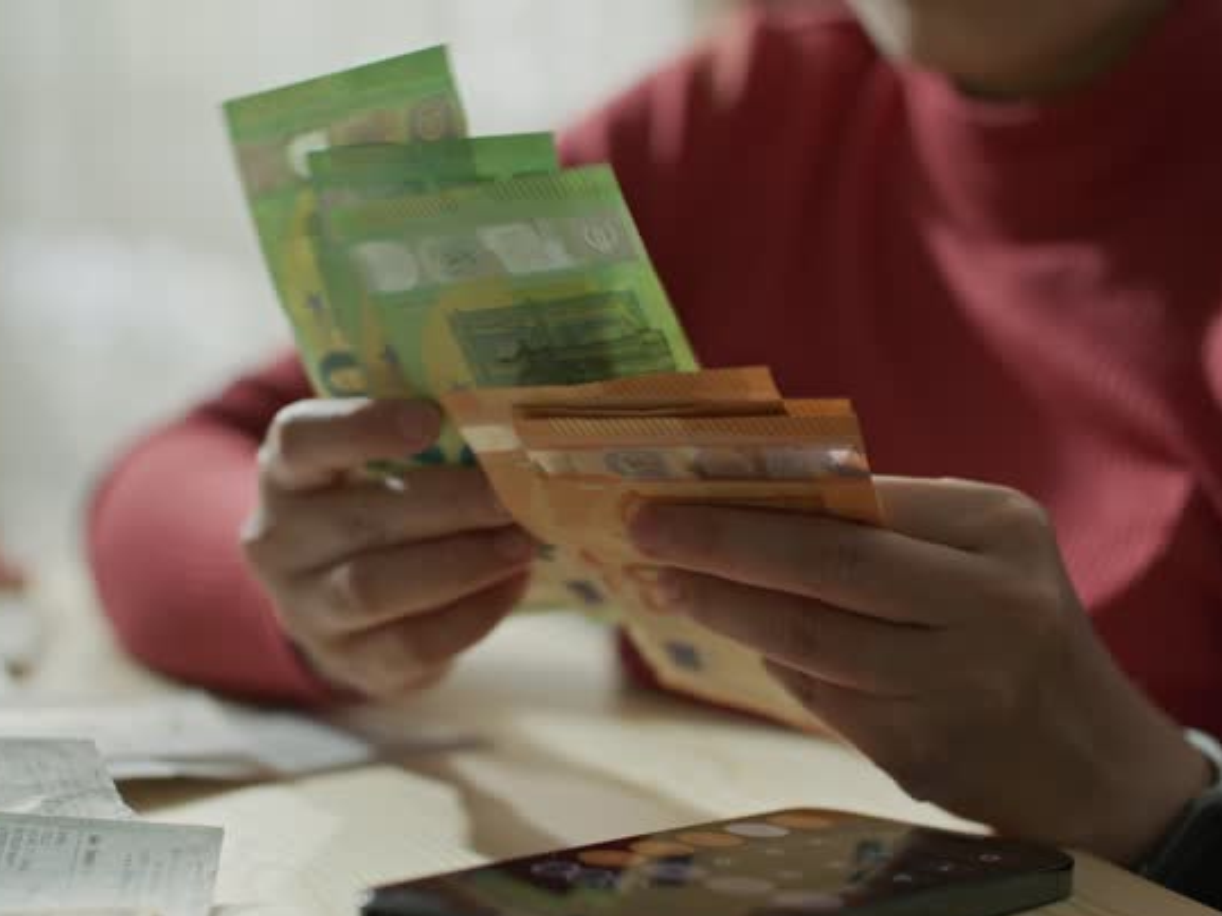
Please work out how wide the green banknote at (499, 289) is. Measure in centimetres. 7.8cm
Depth-wise, the green banknote at (499, 289) or the phone screen: which comes first? The phone screen
Next, the distance between the euro banknote at (665, 461) and the green banknote at (499, 289). Measure in centimetres. 6.2cm
